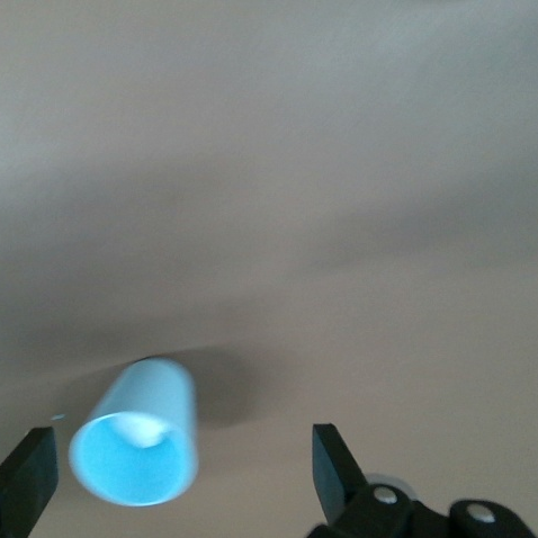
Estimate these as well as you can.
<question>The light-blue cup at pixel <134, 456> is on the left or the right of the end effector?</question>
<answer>Left.</answer>
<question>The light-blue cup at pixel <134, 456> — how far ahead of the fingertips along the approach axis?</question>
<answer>12.9 cm.</answer>
